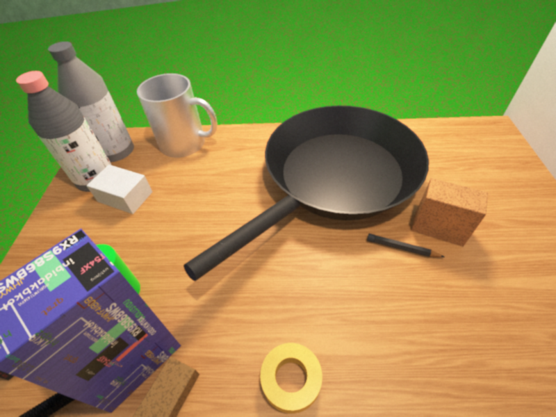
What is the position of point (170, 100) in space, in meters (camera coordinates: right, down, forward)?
(-0.159, -0.160, 0.490)

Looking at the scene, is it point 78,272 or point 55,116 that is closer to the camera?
point 78,272

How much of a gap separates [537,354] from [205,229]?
41.3 centimetres

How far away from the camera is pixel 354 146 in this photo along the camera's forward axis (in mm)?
563

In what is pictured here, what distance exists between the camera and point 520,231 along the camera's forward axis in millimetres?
446

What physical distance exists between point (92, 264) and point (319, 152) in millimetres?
399

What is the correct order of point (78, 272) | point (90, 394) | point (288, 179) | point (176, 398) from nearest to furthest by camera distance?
point (78, 272) < point (90, 394) < point (176, 398) < point (288, 179)

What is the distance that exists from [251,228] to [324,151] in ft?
0.759

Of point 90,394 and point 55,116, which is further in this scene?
point 55,116

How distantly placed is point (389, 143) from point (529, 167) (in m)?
0.217

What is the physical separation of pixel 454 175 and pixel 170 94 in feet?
1.582

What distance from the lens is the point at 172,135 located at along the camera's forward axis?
0.534m

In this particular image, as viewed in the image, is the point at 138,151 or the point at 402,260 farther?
the point at 138,151

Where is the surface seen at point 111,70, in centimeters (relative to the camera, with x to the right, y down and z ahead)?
(-117.2, -97.1, 233.3)

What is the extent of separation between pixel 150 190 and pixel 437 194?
0.407 metres

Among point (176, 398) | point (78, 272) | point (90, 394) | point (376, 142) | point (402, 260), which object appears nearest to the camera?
point (78, 272)

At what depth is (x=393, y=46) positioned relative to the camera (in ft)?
7.822

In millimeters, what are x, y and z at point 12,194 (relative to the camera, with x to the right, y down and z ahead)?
(-1269, -65, 1586)

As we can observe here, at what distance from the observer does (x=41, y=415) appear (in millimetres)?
316

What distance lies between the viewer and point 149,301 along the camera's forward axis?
0.403 m

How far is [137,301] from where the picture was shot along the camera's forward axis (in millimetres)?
272

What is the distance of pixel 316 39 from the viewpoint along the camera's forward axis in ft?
8.247

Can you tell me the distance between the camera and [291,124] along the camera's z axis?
1.823ft
